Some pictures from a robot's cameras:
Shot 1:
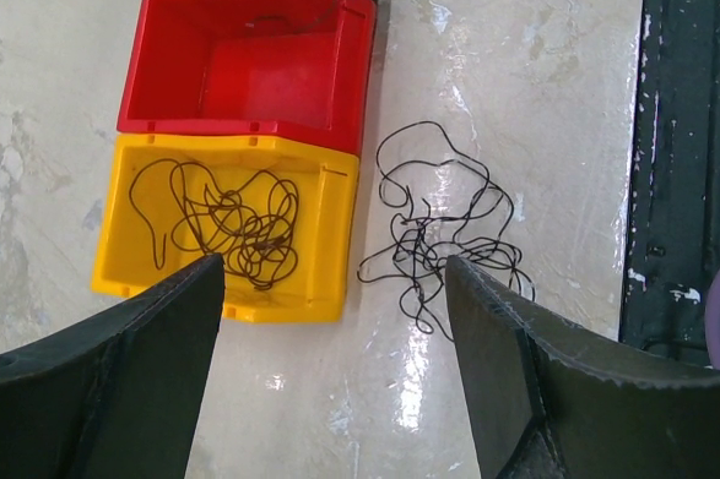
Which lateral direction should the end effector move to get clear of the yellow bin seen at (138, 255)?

right

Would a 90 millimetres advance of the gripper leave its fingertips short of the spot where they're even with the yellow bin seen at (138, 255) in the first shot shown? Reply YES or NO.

YES

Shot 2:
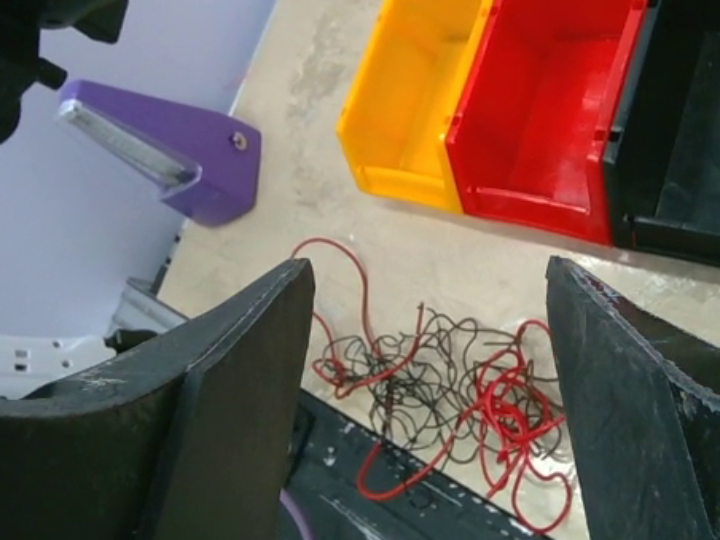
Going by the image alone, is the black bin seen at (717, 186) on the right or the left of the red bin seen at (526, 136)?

right

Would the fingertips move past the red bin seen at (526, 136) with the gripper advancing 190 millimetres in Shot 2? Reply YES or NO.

NO

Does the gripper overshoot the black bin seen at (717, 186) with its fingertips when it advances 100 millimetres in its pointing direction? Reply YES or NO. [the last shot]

NO

